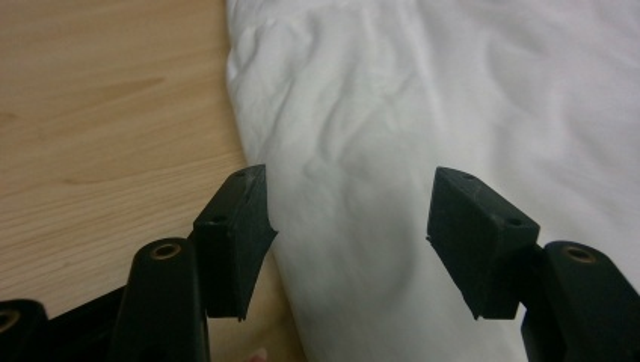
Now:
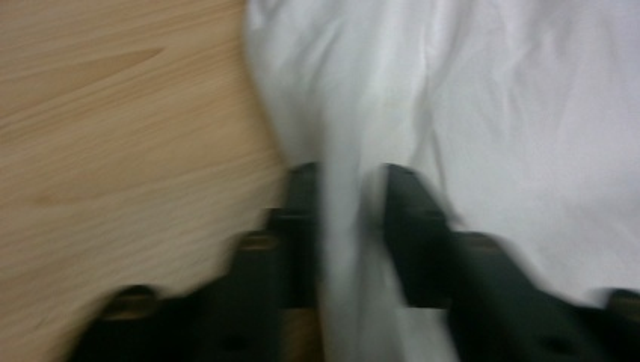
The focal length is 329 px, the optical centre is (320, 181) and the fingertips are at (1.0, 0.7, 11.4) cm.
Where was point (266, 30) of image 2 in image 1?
[240, 80]
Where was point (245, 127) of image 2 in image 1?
[225, 134]
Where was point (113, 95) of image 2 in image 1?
[126, 109]
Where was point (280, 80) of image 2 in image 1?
[250, 116]
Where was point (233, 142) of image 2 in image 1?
[215, 144]
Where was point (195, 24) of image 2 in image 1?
[190, 62]
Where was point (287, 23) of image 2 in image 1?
[254, 77]
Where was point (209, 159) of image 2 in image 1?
[197, 155]
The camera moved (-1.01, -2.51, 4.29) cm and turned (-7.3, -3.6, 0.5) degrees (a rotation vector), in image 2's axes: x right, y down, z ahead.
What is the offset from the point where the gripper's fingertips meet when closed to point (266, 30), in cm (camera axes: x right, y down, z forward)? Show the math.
In image 1: (240, 80)
Lens distortion: small
Without the rotation = (240, 80) rotated by (7.3, 3.6, -0.5) degrees = (257, 34)
Disparity in x = 257 - 266 = -9 px, too small to triangulate
Estimated depth: about 13.2 cm
Right of the camera = (x - centre x) * depth / focal length = (266 - 320) * 13.2 / 329 = -2.2 cm
Down from the camera = (y - centre y) * depth / focal length = (30 - 181) * 13.2 / 329 = -6.1 cm
From the fingertips = (right, down, depth) - fingertips = (-2.2, -6.1, 13.2) - (1.0, 0.7, 11.4) = (-3.2, -6.8, 1.8) cm
Would closing now pinch that exact spot? no
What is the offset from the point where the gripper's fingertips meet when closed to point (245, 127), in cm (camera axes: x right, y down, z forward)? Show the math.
In image 1: (225, 134)
Lens distortion: small
Without the rotation = (225, 134) rotated by (7.3, 3.6, -0.5) degrees = (244, 92)
Disparity in y = 92 - 127 = -35 px
Pixels from centre = 92 - 181 = -89 px
Depth = (focal length * move down - pixels from centre * move ahead) / disparity = (329 * (-2.51) - (-89) * 4.29) / (-35) = (-825.79 - (-381.81)) / (-35) = -443.98 / (-35) = 12.7 cm
Right of the camera = (x - centre x) * depth / focal length = (245 - 320) * 12.7 / 329 = -2.9 cm
Down from the camera = (y - centre y) * depth / focal length = (127 - 181) * 12.7 / 329 = -2.1 cm
From the fingertips = (right, down, depth) - fingertips = (-2.9, -2.1, 12.7) - (1.0, 0.7, 11.4) = (-3.9, -2.8, 1.3) cm
Would closing now pinch that exact spot? no
